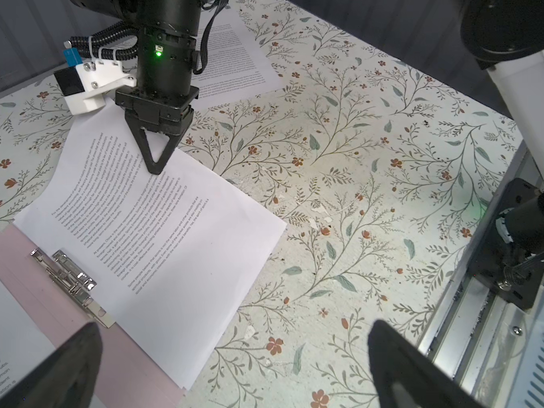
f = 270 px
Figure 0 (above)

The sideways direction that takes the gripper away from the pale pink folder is right.
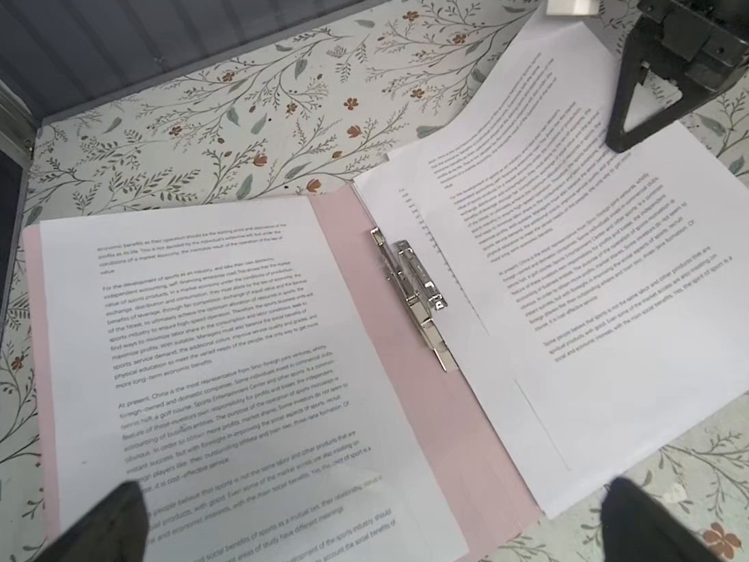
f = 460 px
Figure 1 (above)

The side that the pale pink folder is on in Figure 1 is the right.
